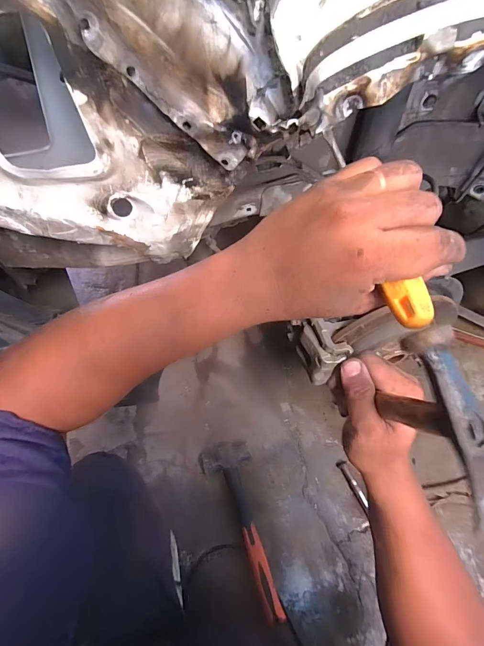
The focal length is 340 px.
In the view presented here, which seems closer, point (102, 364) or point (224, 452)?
point (102, 364)

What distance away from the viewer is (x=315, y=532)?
0.829m

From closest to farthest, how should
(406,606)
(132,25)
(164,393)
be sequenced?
1. (132,25)
2. (406,606)
3. (164,393)

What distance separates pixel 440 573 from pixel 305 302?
32.6 cm

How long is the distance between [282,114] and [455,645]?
0.523 meters

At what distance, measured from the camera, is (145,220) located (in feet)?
1.341

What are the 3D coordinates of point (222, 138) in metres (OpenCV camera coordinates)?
(-0.020, -0.185, 0.344)

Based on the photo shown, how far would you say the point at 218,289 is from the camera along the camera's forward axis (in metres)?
0.241

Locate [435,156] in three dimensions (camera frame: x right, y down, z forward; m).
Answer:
(0.367, -0.314, 0.647)

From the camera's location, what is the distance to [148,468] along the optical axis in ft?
2.919

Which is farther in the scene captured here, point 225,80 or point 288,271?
point 225,80

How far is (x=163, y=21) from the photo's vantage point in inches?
11.14

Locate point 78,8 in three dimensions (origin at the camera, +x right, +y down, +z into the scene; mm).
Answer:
(-129, -248, 270)

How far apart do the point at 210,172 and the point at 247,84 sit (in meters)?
0.091

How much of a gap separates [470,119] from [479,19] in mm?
479

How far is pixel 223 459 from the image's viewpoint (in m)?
0.861

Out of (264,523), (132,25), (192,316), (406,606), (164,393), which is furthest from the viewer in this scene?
(164,393)

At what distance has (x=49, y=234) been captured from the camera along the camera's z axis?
419 millimetres

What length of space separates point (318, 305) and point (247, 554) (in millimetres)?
768

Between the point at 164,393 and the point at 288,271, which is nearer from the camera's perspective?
the point at 288,271

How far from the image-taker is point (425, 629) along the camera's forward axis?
13.14 inches

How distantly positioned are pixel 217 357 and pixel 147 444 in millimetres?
315

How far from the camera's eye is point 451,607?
1.093 feet
